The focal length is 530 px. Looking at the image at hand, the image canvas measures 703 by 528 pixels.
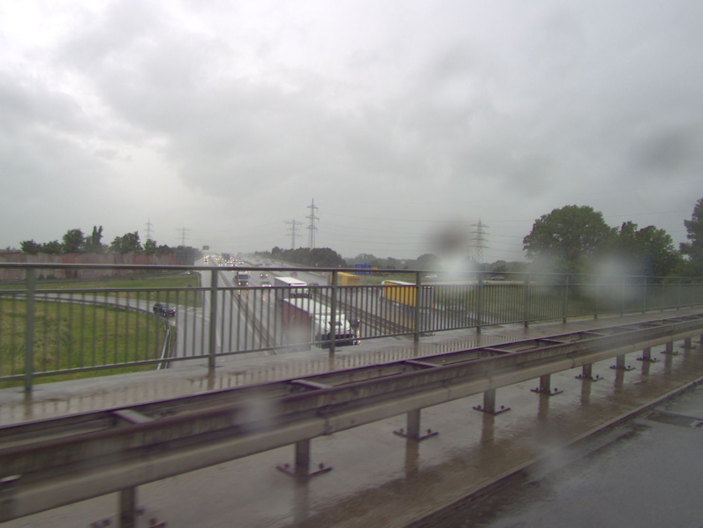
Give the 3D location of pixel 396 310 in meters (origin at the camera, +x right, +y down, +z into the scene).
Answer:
(0.78, 0.81, 9.76)

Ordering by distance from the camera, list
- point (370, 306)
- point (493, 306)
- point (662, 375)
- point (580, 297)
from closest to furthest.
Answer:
point (662, 375)
point (370, 306)
point (493, 306)
point (580, 297)

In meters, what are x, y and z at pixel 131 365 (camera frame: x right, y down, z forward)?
(-15.76, 6.98, 36.32)

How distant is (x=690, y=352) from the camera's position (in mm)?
10363

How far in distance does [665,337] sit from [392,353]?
13.7ft

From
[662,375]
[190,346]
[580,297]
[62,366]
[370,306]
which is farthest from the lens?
[62,366]

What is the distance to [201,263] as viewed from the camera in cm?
671

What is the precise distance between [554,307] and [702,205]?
58.0m

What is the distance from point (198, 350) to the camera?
6.83 m

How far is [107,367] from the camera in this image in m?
35.0

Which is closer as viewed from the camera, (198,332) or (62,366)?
(198,332)

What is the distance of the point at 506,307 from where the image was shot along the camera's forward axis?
1310 cm

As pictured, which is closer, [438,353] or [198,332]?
[198,332]

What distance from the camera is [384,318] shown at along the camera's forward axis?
970 centimetres

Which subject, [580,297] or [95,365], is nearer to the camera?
[580,297]

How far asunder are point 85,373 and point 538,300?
29.4m

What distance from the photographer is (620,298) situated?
18.7 m

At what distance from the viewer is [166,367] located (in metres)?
35.4

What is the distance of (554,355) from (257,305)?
150 inches

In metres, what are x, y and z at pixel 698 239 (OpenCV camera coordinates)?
(36.85, -2.51, 62.38)

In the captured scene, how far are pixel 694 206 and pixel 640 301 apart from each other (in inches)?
2010

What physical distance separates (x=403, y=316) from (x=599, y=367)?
3245 mm

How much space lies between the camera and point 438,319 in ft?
35.9
